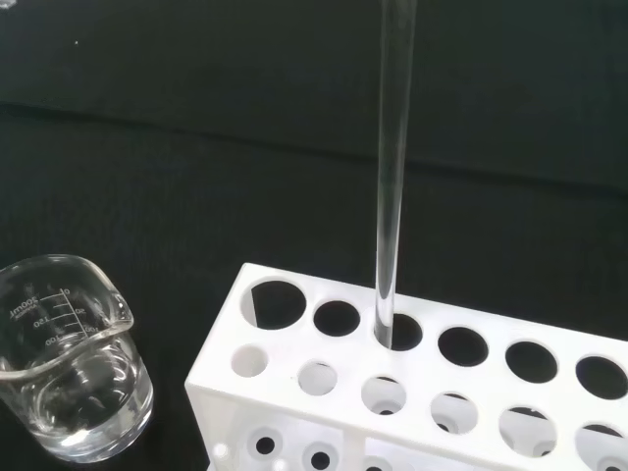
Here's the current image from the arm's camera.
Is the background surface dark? Yes, it's black.
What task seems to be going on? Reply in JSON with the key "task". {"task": "placing a clear glass tube or rod into a rack, or removing it"}
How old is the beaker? The photo can't show how old the beaker is.
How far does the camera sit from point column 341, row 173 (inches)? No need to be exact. 19
